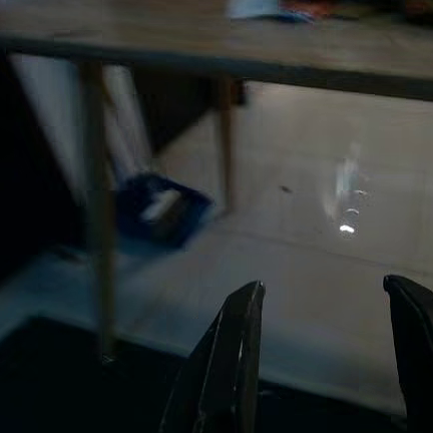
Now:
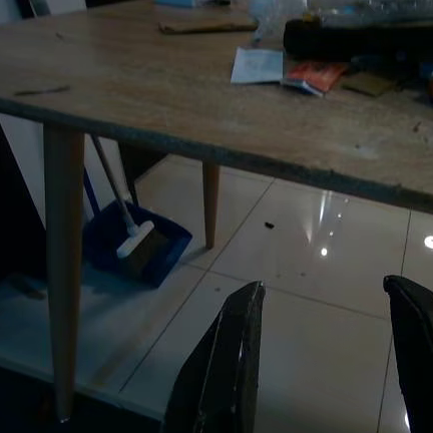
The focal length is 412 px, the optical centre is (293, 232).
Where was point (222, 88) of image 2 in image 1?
[223, 23]
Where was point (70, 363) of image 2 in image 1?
[110, 305]
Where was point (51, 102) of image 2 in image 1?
[82, 39]
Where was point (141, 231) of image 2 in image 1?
[165, 198]
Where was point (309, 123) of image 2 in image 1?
[296, 40]
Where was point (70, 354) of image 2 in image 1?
[109, 296]
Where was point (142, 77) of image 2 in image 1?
[155, 20]
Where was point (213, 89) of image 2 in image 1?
[216, 24]
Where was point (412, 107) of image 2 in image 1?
[390, 26]
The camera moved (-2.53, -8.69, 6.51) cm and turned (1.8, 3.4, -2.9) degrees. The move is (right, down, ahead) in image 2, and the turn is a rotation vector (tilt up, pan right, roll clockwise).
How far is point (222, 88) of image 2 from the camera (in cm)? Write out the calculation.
Same point in image 1: (223, 23)
Lens distortion: small
Without the rotation = (223, 23) rotated by (-1.8, -3.4, 2.9) degrees = (209, 33)
Parallax in y = 33 - 88 = -55 px
Pixels from centre = 33 - 232 = -199 px
Depth = (focal length * move down - pixels from centre * move ahead) / parallax = (412 * (-8.69) - (-199) * 6.51) / (-55) = (-3580.28 - (-1295.49)) / (-55) = -2284.79 / (-55) = 41.5 cm
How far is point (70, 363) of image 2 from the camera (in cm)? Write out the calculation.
Same point in image 1: (110, 305)
Lens distortion: small
Without the rotation = (110, 305) rotated by (-1.8, -3.4, 2.9) degrees = (75, 310)
Parallax in y = 310 - 363 = -53 px
Pixels from centre = 310 - 232 = 78 px
Depth = (focal length * move down - pixels from centre * move ahead) / parallax = (412 * (-8.69) - 78 * 6.51) / (-53) = (-3580.28 - 507.78) / (-53) = -4088.06 / (-53) = 77.1 cm
